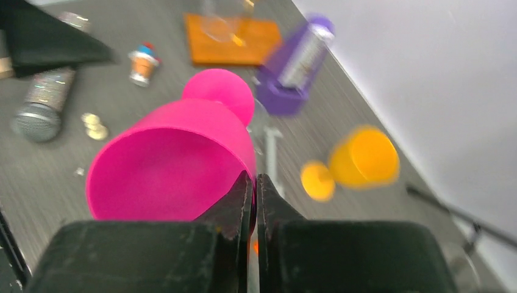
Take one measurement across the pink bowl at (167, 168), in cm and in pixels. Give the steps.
Actual size ≈ 8.6 cm
Edge pixels: (93, 217), (240, 122)
Size in the image = √((240 − 93)² + (217 − 122)²) = 175 px
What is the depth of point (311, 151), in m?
0.550
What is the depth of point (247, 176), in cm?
12.6
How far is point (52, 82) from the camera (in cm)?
39.5
